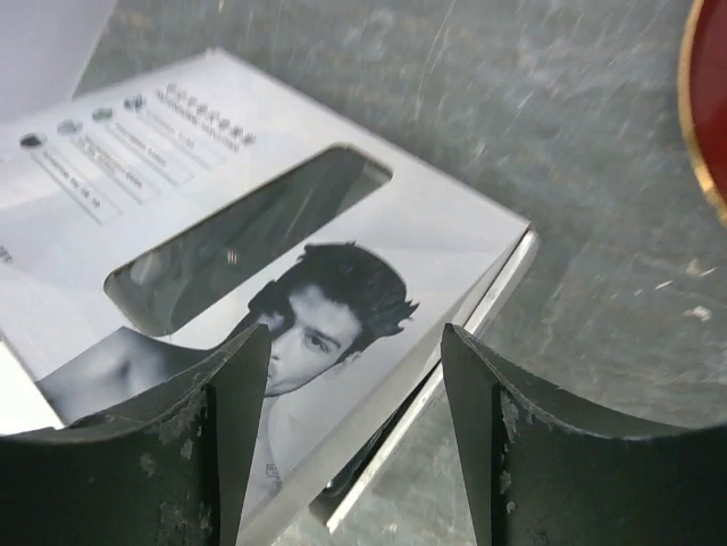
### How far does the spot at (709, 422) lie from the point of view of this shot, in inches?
Depth: 9.3 inches.

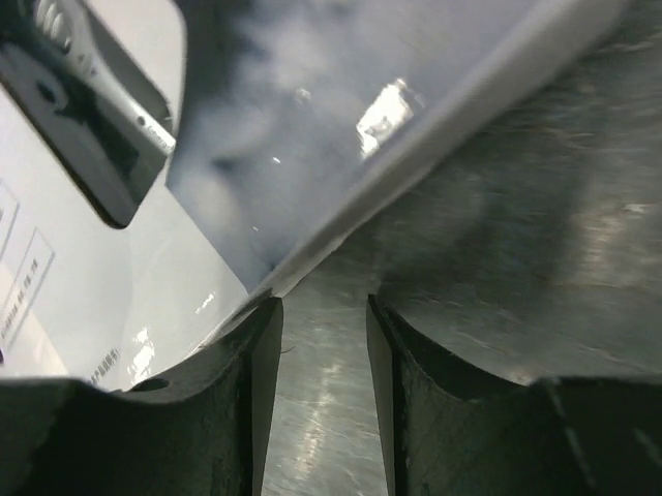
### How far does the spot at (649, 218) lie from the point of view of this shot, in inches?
Depth: 4.2 inches.

